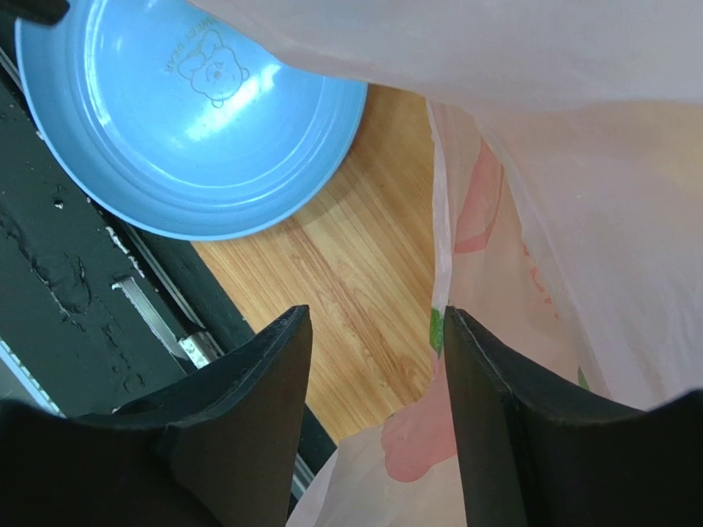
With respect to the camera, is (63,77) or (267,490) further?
(63,77)

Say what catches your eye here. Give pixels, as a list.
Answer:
- bag (632, 219)

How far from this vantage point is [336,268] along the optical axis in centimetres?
30.4

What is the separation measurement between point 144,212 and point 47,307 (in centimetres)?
11.1

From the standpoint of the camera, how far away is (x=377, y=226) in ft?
0.966

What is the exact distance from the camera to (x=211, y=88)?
28.7cm

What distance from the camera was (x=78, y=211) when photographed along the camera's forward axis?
318 millimetres

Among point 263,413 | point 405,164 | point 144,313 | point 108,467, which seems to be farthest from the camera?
point 144,313

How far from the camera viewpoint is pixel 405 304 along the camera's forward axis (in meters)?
0.303

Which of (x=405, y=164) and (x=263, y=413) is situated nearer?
(x=263, y=413)

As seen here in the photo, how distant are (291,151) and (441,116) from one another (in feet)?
0.298

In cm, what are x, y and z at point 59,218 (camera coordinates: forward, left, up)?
(32.1, 19.2, 3.0)

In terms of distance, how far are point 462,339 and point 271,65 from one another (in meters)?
0.227

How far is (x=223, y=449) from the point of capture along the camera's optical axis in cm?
6.9

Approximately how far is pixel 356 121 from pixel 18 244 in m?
0.244

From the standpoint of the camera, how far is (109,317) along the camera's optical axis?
0.330m

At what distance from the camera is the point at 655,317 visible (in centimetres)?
26.0

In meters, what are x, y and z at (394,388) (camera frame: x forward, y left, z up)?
(0.316, -0.029, -0.084)
